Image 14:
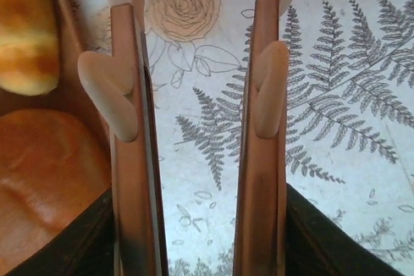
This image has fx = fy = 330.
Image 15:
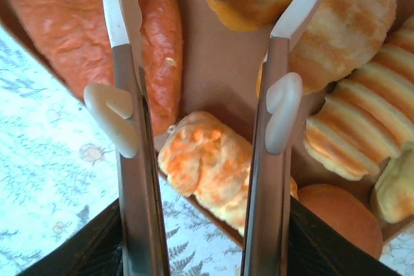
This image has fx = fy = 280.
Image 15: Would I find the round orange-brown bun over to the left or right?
Right
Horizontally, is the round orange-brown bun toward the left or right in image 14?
Left
